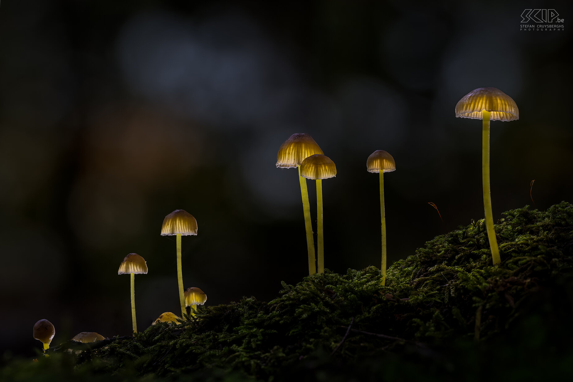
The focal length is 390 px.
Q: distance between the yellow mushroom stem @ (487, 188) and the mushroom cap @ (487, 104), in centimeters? ~2.1 centimeters
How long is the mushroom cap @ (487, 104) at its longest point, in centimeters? ~1.5 centimeters
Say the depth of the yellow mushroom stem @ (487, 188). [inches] ~3.9 inches
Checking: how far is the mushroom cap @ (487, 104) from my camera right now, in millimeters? ~97 millimeters
